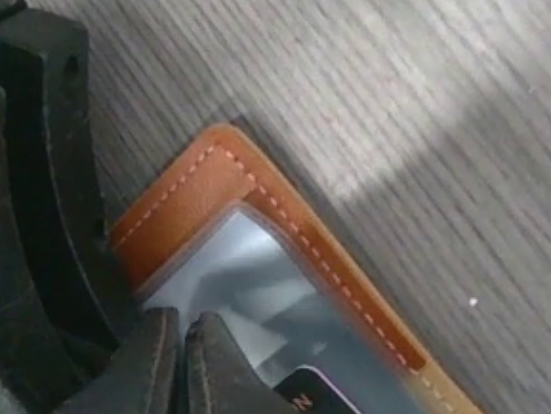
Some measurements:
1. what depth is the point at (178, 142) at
16.7 centimetres.
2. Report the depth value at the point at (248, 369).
11.2 centimetres.
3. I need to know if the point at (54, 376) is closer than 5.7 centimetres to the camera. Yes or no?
No.
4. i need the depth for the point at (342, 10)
15.0 centimetres.
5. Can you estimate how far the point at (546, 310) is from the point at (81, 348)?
8.1 centimetres.
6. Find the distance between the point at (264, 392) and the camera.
10.3 centimetres.
